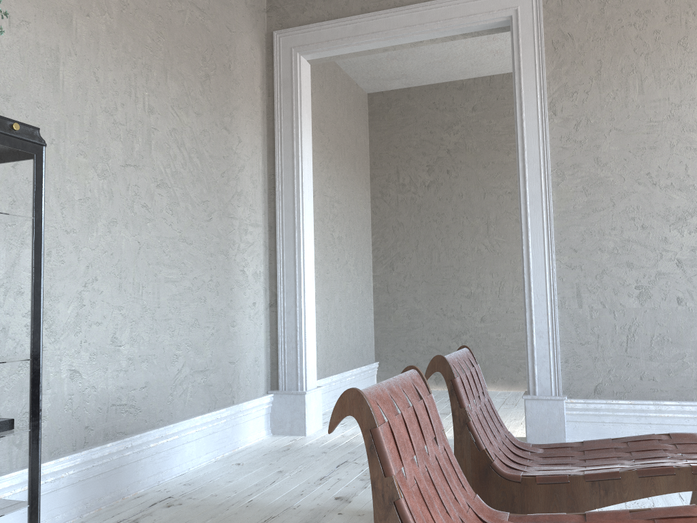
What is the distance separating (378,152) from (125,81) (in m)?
3.89

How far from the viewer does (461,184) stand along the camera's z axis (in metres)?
6.42

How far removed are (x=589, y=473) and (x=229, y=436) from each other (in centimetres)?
250

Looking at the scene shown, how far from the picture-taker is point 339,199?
585 cm

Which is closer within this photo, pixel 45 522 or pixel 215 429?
pixel 45 522

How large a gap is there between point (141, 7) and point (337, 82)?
2901mm

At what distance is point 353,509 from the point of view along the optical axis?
2655 mm

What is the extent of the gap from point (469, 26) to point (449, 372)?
2834 mm

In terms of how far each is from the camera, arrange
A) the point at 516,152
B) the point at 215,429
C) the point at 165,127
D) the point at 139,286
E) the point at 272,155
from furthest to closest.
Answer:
1. the point at 272,155
2. the point at 516,152
3. the point at 215,429
4. the point at 165,127
5. the point at 139,286

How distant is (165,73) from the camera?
3.40 metres

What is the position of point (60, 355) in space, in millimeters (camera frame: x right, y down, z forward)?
(-1365, 410, 2624)

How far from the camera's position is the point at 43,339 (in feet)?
8.35

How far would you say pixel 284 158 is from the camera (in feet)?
14.6

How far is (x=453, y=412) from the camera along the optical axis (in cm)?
208

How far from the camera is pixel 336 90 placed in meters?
5.92

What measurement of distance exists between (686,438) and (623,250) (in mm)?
1668

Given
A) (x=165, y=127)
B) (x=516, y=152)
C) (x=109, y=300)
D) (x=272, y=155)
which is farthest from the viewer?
(x=272, y=155)

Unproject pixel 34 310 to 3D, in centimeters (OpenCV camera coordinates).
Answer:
(-101, 15, 179)

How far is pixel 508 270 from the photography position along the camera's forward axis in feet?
20.4

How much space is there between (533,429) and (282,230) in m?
2.19

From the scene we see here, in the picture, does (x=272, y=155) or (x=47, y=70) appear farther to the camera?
(x=272, y=155)

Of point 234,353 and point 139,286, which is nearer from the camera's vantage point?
point 139,286

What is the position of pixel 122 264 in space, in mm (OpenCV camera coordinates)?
(-1257, 15, 3012)
